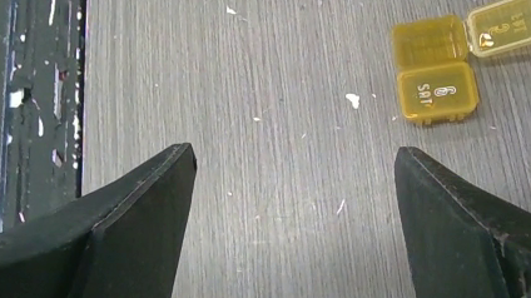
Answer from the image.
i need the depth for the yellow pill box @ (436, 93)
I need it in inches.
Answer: Around 10.6 in
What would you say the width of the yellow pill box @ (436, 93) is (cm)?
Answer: Around 4.1 cm
